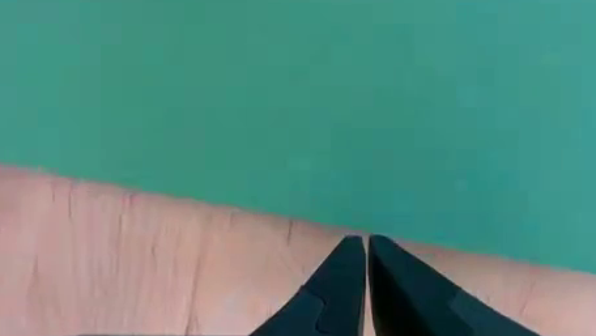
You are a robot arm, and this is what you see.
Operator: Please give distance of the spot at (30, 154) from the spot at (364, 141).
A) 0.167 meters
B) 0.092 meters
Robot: B
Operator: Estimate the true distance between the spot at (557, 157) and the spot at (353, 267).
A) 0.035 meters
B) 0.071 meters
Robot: B
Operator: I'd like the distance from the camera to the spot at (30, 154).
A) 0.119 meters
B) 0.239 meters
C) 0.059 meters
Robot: A
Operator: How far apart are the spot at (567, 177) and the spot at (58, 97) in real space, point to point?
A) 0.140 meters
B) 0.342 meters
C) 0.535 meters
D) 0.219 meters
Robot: A
